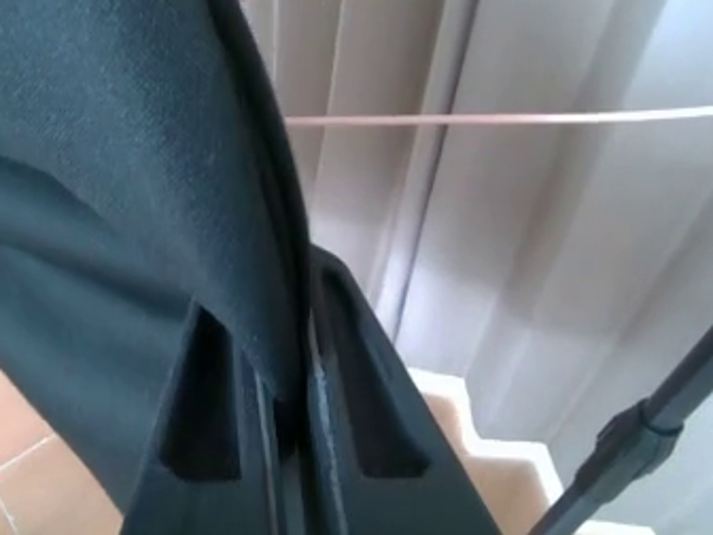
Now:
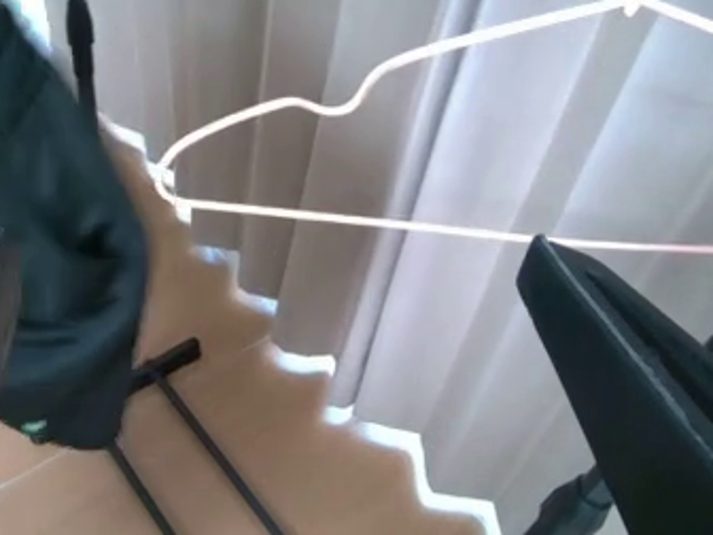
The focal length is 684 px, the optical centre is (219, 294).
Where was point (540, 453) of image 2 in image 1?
[595, 389]
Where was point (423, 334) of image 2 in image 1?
[469, 267]
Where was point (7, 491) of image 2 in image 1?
[50, 446]
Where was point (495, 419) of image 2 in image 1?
[550, 353]
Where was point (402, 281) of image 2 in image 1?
[444, 211]
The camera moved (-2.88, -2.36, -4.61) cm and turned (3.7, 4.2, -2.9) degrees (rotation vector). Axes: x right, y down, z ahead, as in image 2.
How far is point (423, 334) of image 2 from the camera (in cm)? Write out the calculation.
In image 1: (469, 267)
Lens distortion: small
Without the rotation = (469, 267) rotated by (-3.7, -4.2, 2.9) degrees = (413, 322)
Shift in y = 322 - 334 = -12 px
Pixels from centre = 322 - 294 = 28 px
Depth = (focal length * move down - pixels from centre * move ahead) / shift = (684 * (-2.36) - 28 * (-4.61)) / (-12) = (-1614.24 - (-129.08)) / (-12) = -1485.16 / (-12) = 123.8 cm
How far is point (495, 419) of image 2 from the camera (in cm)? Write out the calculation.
In image 1: (550, 353)
Lens distortion: small
Without the rotation = (550, 353) rotated by (-3.7, -4.2, 2.9) degrees = (488, 410)
Shift in y = 410 - 419 = -9 px, too small to triangulate
Estimated depth ≈ 120.2 cm
